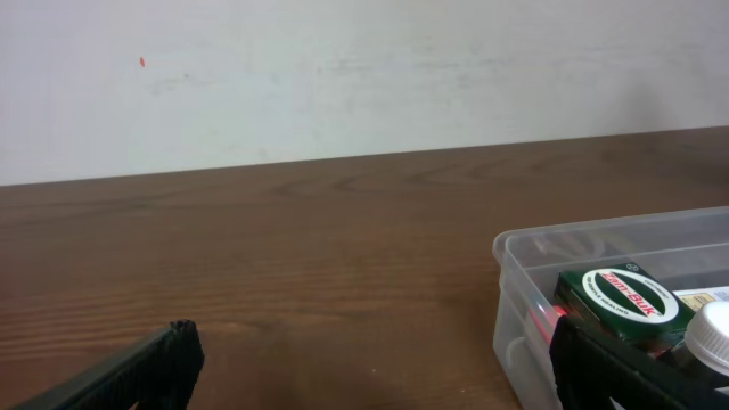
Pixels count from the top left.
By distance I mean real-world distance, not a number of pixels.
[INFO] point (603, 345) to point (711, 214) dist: 30.6 centimetres
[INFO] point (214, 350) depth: 29.4 centimetres
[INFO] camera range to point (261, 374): 27.4 centimetres
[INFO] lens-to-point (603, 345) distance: 7.6 centimetres
